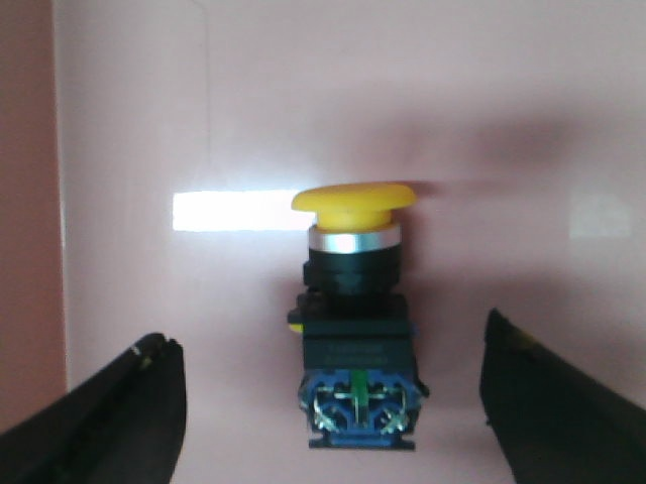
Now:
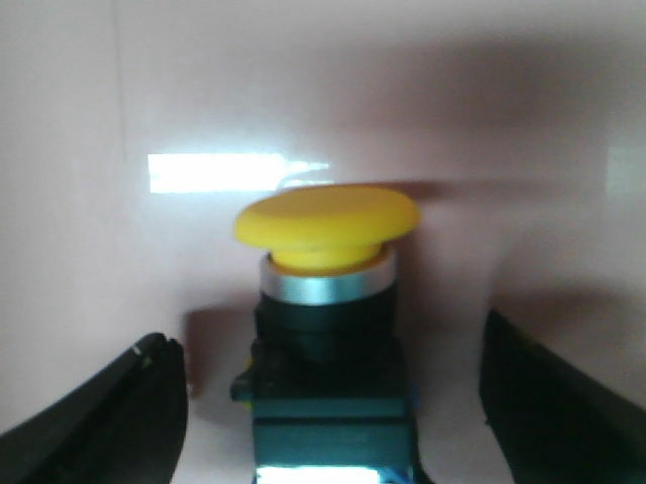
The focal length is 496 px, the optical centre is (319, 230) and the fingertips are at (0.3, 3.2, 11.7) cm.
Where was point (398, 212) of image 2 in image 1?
[402, 193]
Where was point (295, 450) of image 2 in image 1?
[331, 357]
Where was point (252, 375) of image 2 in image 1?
[300, 310]
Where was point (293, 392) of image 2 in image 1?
[330, 317]
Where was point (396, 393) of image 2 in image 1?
[401, 318]
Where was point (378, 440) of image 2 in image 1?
[389, 350]
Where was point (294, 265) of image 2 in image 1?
[332, 228]
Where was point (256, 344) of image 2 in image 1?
[302, 293]
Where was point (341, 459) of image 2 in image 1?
[363, 364]
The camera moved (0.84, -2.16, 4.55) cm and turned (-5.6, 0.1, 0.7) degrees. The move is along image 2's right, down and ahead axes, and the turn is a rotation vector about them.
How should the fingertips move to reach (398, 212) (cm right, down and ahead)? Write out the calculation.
Same point in image 1: (402, 193)
Lens distortion: small
With the camera's turn undone = (402, 193) rotated by (5.6, -0.1, -0.7) degrees = (401, 143)
Parallax in y = 143 - 212 = -69 px
Pixels from centre = 143 - 230 = -87 px
Depth = (focal length × move down - pixels from centre × move ahead) / parallax = (496 × (-2.16) - (-87) × 4.55) / (-69) = (-1071.36 - (-395.85)) / (-69) = -675.51 / (-69) = 9.8 cm
Right of the camera = (x - centre x) × depth / focal length = (398 - 319) × 9.8 / 496 = 1.6 cm
Down from the camera = (y - centre y) × depth / focal length = (212 - 230) × 9.8 / 496 = -0.4 cm
Offset = (right, down, depth) - fingertips = (1.6, -0.4, 9.8) - (0.3, 3.2, 11.7) = (1.3, -3.6, -1.9) cm
Would closing now pinch that exact spot? no
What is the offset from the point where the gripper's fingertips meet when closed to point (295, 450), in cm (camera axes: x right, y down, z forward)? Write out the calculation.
Same point in image 1: (331, 357)
Lens distortion: small
With the camera's turn undone = (331, 357) rotated by (5.6, -0.1, -0.7) degrees = (331, 306)
Parallax in y = 306 - 450 = -144 px
Pixels from centre = 306 - 230 = 76 px
Depth = (focal length × move down - pixels from centre × move ahead) / parallax = (496 × (-2.16) - 76 × 4.55) / (-144) = (-1071.36 - 345.8) / (-144) = -1417.16 / (-144) = 9.8 cm
Right of the camera = (x - centre x) × depth / focal length = (295 - 319) × 9.8 / 496 = -0.5 cm
Down from the camera = (y - centre y) × depth / focal length = (450 - 230) × 9.8 / 496 = 4.3 cm
Offset = (right, down, depth) - fingertips = (-0.5, 4.3, 9.8) - (0.3, 3.2, 11.7) = (-0.8, 1.1, -1.9) cm
Would closing now pinch that exact spot? yes
